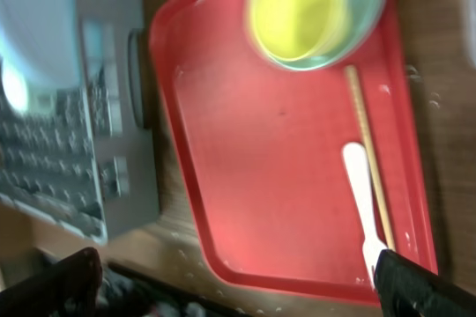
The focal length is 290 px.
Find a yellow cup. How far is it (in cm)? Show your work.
Location: (300, 27)
Edges: (250, 30), (350, 30)
Span in pixels = 350 − 250 = 100 px
Actual span ≈ 8.2 cm
Distance = focal length × actual span ÷ span in pixels = 290 × 8.2 ÷ 100 = 23.8 cm
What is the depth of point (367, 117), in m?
0.290
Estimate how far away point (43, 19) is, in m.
0.338
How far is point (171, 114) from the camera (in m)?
0.428
